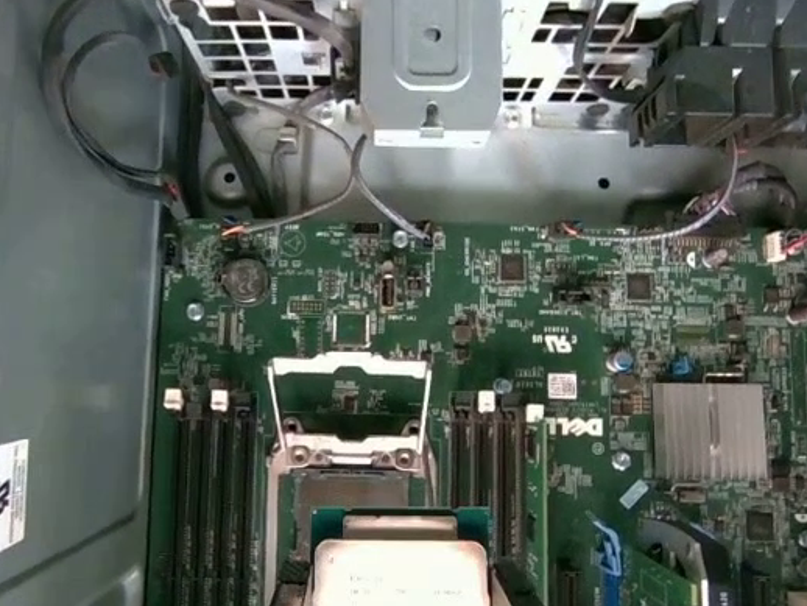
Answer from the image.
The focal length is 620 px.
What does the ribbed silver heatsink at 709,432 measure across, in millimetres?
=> 46 mm
